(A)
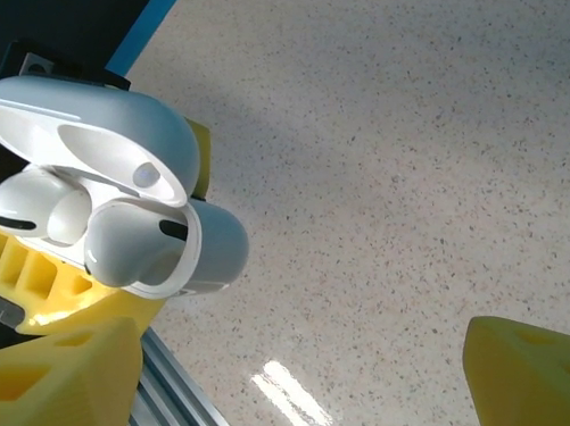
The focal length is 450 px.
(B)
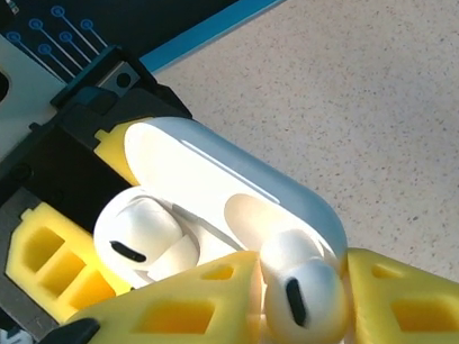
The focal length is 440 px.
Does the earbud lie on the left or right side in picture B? right
